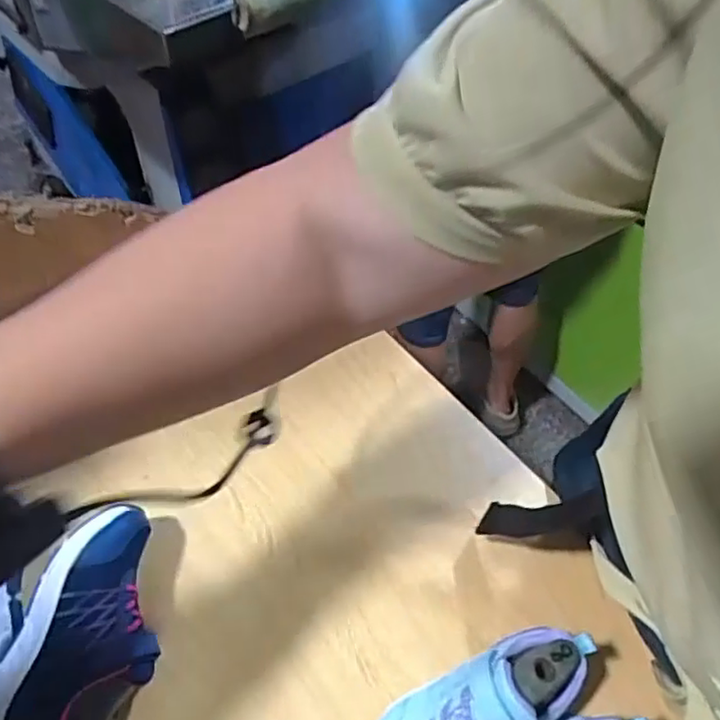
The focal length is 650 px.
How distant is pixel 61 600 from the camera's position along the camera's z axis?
428mm

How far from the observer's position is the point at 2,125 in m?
2.08

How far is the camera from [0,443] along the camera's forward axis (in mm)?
249

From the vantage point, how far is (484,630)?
1.646 ft

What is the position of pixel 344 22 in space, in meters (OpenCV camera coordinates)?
(-0.026, -0.574, 1.103)

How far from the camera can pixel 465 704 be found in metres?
0.41

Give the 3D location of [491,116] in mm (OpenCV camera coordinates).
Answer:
(48, -88, 234)

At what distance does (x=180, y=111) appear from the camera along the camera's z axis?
3.390 feet

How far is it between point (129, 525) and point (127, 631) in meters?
0.07

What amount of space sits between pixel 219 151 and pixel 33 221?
25.38 inches

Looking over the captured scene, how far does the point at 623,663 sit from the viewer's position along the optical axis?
0.49 meters

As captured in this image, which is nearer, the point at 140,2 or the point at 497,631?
the point at 497,631

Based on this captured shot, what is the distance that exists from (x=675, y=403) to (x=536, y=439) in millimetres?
1293

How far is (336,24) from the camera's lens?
1.09 metres

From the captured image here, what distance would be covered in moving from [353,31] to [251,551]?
0.97m

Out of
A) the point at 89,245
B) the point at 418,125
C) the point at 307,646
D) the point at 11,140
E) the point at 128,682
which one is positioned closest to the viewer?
the point at 418,125

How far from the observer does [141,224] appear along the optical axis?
2.229ft

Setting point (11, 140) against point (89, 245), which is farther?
point (11, 140)

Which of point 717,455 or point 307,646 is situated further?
point 307,646

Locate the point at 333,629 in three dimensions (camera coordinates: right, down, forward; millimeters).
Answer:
(-20, 208, 498)

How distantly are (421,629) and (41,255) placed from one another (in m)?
0.48

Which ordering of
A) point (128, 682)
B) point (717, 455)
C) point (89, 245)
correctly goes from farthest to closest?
point (89, 245)
point (128, 682)
point (717, 455)

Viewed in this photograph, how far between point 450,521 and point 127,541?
261 mm
